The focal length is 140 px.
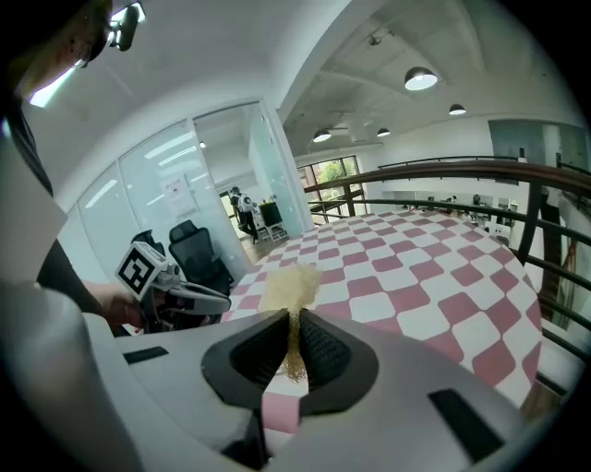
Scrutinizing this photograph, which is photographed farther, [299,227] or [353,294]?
[299,227]

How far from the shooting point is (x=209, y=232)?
4.593 feet

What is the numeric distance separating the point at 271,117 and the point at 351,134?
142.49 inches

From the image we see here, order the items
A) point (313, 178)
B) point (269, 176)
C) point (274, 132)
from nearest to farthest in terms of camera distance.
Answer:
1. point (274, 132)
2. point (269, 176)
3. point (313, 178)

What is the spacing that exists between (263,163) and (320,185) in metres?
1.361

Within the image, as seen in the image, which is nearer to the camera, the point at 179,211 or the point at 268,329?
the point at 268,329

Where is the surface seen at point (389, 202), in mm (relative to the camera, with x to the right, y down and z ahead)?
(697, -276, 909)

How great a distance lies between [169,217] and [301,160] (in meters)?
4.580

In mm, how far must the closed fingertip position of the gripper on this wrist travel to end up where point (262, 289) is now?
402

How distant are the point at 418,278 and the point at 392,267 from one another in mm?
81

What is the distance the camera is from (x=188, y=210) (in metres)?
1.366

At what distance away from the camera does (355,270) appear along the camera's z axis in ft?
1.311

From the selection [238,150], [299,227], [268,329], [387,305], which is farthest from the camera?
[238,150]

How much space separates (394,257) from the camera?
37.9cm

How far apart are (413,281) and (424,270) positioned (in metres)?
0.055

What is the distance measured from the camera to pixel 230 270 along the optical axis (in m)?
1.714

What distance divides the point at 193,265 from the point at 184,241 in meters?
0.272

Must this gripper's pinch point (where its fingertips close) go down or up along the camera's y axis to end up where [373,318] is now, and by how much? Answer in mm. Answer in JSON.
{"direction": "down", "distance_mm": 111}

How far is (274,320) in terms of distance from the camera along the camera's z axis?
0.292 ft

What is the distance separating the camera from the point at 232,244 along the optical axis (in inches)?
64.91

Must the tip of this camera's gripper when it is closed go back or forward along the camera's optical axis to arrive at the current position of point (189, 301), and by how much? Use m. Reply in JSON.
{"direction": "forward", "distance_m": 0.064}

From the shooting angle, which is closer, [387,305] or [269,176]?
[387,305]

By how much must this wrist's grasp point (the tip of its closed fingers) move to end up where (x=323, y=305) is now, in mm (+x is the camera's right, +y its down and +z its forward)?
(76, 113, 217)

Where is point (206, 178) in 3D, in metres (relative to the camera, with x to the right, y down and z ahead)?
(-1.033, -0.703, 1.366)

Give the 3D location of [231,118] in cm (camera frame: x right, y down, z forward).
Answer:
(-135.3, -253.4, 220.6)

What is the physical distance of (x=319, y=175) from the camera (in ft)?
17.018

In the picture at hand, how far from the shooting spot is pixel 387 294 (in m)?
0.279
